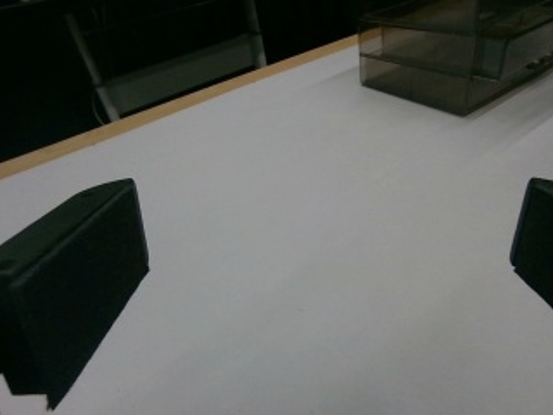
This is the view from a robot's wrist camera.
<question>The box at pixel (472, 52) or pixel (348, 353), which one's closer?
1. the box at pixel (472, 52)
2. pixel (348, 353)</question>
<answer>2.</answer>
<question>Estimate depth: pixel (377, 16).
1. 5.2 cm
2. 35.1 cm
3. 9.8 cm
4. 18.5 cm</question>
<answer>2.</answer>
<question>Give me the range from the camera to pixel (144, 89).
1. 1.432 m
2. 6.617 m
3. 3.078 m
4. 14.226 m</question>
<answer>1.</answer>
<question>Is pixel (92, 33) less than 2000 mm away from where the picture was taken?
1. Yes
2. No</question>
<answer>1.</answer>
